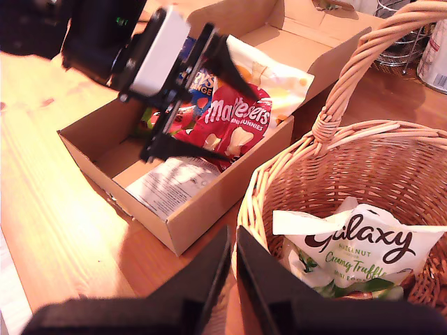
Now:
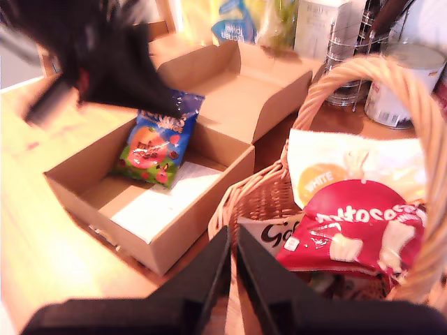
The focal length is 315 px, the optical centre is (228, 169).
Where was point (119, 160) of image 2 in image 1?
[141, 121]
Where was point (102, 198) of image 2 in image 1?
[120, 162]
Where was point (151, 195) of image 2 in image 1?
[173, 164]
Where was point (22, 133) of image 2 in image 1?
[36, 88]
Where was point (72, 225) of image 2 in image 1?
[89, 187]
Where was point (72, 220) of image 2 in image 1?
[89, 183]
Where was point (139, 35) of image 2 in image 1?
out of view
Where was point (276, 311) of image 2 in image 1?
on the gripper
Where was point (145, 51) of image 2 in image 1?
out of view
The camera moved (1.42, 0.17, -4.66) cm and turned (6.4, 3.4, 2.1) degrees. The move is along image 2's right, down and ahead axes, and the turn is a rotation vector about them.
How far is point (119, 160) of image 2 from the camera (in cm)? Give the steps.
Same point in image 1: (141, 121)
Lens distortion: small
Without the rotation = (141, 121) rotated by (-6.4, -3.4, -2.1) degrees = (120, 160)
Parallax in x = 120 - 119 = 1 px, too small to triangulate
Depth ≈ 47.9 cm
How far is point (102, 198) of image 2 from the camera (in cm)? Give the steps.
Same point in image 1: (120, 162)
Lens distortion: small
Without the rotation = (120, 162) rotated by (-6.4, -3.4, -2.1) degrees = (99, 202)
Parallax in y = 202 - 198 = 4 px, too small to triangulate
Depth ≈ 46.3 cm
